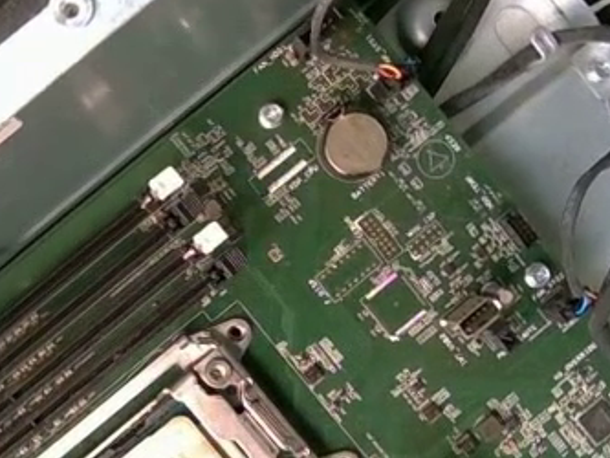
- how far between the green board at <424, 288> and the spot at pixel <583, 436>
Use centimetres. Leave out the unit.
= 7.4
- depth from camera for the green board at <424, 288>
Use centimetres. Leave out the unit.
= 24.0
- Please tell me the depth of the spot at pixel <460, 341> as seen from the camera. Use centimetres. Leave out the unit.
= 24.1
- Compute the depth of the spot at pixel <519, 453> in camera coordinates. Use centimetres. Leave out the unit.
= 24.3
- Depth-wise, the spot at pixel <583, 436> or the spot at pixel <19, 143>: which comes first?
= spot at pixel <19, 143>
